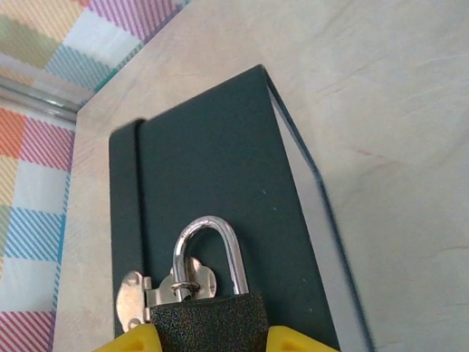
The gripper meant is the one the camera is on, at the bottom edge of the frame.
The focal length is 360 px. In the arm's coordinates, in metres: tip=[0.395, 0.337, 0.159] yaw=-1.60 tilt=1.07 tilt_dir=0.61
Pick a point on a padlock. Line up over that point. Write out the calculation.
Padlock: pixel (209, 344)
Where the gripper would land: (215, 348)
Offset right in the picture ≈ 0.004 m
Offset up in the picture ≈ 0.001 m
Picture right, in the arm's axes = (cos(yaw), sin(yaw)) = (cos(-1.60), sin(-1.60)) = (-0.029, -1.000)
Picture up, in the arm's axes = (-sin(yaw), cos(yaw)) = (1.000, -0.029)
Move = offset right × picture right + offset up × picture up = 0.004 × (-0.029, -1.000) + 0.001 × (1.000, -0.029) = (0.001, -0.004) m
Target = tip + move = (0.395, 0.337) + (0.001, -0.004) = (0.396, 0.333) m
Distance to move = √(0.001² + (-0.004)²) = 0.004 m
Lined up to begin with (within 0.02 m)? 0.004 < 0.02, so yes
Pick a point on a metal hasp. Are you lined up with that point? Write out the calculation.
Metal hasp: pixel (151, 296)
Where the gripper would land: (215, 348)
Offset right in the picture ≈ -0.038 m
Offset up in the picture ≈ 0.017 m
Picture right, in the arm's axes = (cos(yaw), sin(yaw)) = (cos(-1.60), sin(-1.60)) = (-0.029, -1.000)
Picture up, in the arm's axes = (-sin(yaw), cos(yaw)) = (1.000, -0.029)
Move = offset right × picture right + offset up × picture up = -0.038 × (-0.029, -1.000) + 0.017 × (1.000, -0.029) = (0.018, 0.038) m
Target = tip + move = (0.395, 0.337) + (0.018, 0.038) = (0.413, 0.375) m
Distance to move = √(0.018² + 0.038²) = 0.042 m
Lined up (within 0.02 m)? 0.042 ≥ 0.02, so no
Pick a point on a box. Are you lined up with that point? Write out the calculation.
Box: pixel (214, 177)
Where the gripper would land: (215, 348)
Offset right in the picture ≈ -0.016 m
Offset up in the picture ≈ 0.059 m
Picture right, in the arm's axes = (cos(yaw), sin(yaw)) = (cos(-1.60), sin(-1.60)) = (-0.029, -1.000)
Picture up, in the arm's axes = (-sin(yaw), cos(yaw)) = (1.000, -0.029)
Move = offset right × picture right + offset up × picture up = -0.016 × (-0.029, -1.000) + 0.059 × (1.000, -0.029) = (0.059, 0.014) m
Target = tip + move = (0.395, 0.337) + (0.059, 0.014) = (0.454, 0.351) m
Distance to move = √(0.059² + 0.014²) = 0.061 m
Lined up (within 0.02 m)? 0.061 ≥ 0.02, so no
